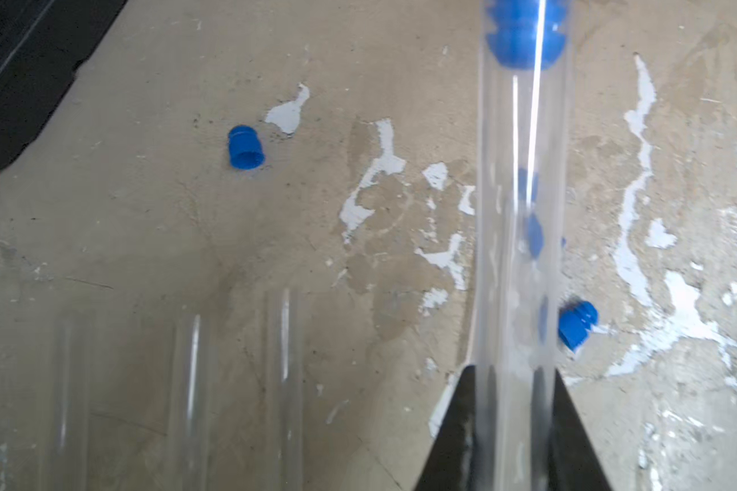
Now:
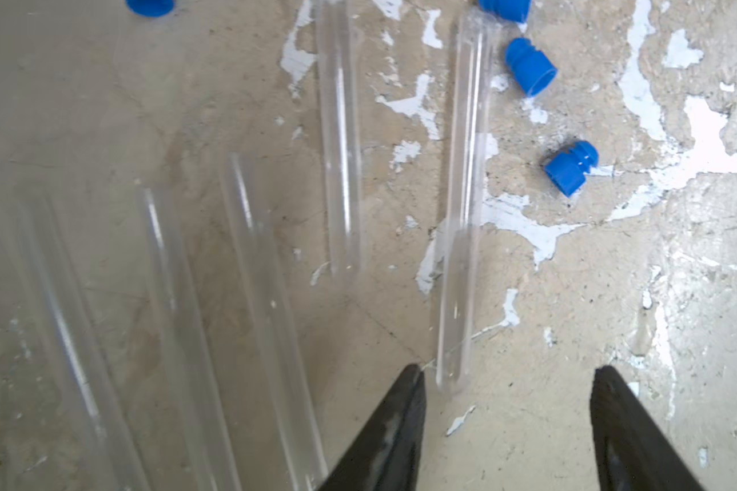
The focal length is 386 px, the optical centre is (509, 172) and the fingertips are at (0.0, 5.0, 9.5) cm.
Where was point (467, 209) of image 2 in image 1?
[495, 358]
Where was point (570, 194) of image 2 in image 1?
[574, 348]
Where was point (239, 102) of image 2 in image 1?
[296, 243]
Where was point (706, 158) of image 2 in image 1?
[685, 324]
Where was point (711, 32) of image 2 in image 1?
[681, 222]
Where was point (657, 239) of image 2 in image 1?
[649, 397]
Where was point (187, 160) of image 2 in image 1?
[237, 291]
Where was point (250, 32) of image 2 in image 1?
[319, 188]
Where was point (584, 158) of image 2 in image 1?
[586, 316]
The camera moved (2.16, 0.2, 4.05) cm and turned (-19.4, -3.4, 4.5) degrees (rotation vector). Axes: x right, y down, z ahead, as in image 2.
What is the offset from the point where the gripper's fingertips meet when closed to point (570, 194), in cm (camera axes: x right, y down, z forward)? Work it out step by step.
In image 1: (574, 348)
Lens distortion: small
Without the rotation = (574, 348) rotated by (19.4, 3.4, -4.5) degrees = (599, 202)
Disparity in x = 599 − 570 = 29 px
Pixels from centre = 599 − 509 = 90 px
Depth = (focal length × move right − pixels from centre × move ahead) / disparity = (386 × 2.16 − 90 × 4.05) / 29 = (833.76 − 364.5) / 29 = 469.26 / 29 = 16.2 cm
Right of the camera = (x − centre x) × depth / focal length = (570 − 509) × 16.2 / 386 = 2.6 cm
Down from the camera = (y − centre y) × depth / focal length = (194 − 172) × 16.2 / 386 = 0.9 cm
From the fingertips = (right, down, depth) − fingertips = (2.6, 0.9, 16.2) − (0.0, 5.0, 9.5) = (2.6, -4.1, 6.7) cm
Would the fingertips close on that exact spot? no
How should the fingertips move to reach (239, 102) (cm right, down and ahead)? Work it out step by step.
In image 1: (296, 243)
Lens distortion: small
Without the rotation = (296, 243) rotated by (19.4, 3.4, -4.5) degrees = (328, 126)
Disparity in x = 328 − 239 = 89 px
Pixels from centre = 328 − 509 = -181 px
Depth = (focal length × move right − pixels from centre × move ahead) / disparity = (386 × 2.16 − (-181) × 4.05) / 89 = (833.76 − (-733.05)) / 89 = 1566.81 / 89 = 17.6 cm
Right of the camera ≈ -12.4 cm
Down from the camera ≈ -3.0 cm
From the fingertips = (right, down, depth) − fingertips = (-12.4, -3.0, 17.6) − (0.0, 5.0, 9.5) = (-12.4, -8.0, 8.1) cm
Would the fingertips close on that exact spot? no
